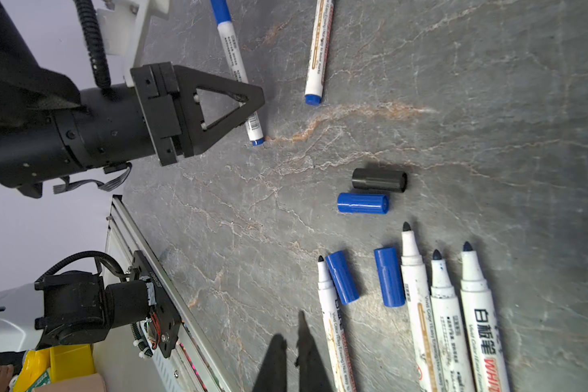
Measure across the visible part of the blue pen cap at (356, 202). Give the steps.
Real span ≈ 3.5 cm
Endpoints: (337, 202), (388, 204)
Apparent span = √((388 - 337)² + (204 - 202)²) = 51 px
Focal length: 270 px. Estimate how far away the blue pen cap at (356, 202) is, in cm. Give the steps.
Distance = focal length · real span / apparent span = 270 · 3.5 / 51 = 18.5 cm
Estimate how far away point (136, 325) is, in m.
0.501
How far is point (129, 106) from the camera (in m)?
0.205
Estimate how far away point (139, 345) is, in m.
0.479
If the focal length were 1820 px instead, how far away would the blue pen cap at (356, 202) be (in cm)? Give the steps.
Distance = focal length · real span / apparent span = 1820 · 3.5 / 51 = 124.9 cm
